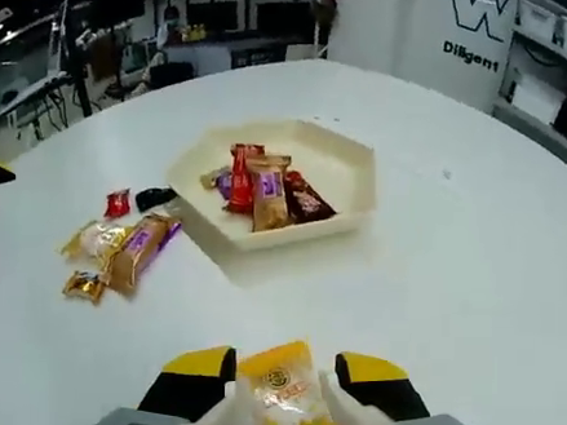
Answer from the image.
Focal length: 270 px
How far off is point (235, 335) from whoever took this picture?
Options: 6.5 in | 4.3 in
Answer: 6.5 in
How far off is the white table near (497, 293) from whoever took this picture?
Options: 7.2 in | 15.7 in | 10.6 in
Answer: 7.2 in
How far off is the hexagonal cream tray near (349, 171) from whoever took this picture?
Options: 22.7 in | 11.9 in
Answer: 11.9 in
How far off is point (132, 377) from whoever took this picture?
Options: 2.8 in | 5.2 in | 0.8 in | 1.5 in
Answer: 5.2 in
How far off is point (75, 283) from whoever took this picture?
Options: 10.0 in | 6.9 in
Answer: 6.9 in
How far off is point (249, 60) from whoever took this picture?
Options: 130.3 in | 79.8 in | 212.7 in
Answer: 79.8 in
